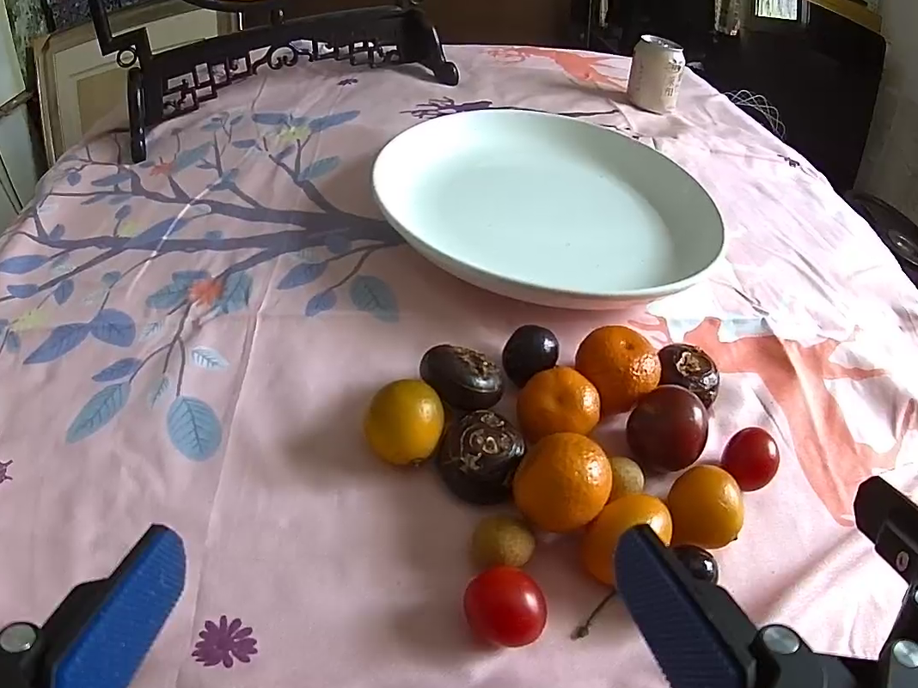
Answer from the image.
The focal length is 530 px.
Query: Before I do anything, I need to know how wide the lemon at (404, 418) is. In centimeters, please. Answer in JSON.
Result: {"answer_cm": 3.3}
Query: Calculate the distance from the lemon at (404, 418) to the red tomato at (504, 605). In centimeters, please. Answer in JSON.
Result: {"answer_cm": 8.7}
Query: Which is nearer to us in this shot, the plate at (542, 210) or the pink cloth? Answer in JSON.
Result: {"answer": "pink cloth"}
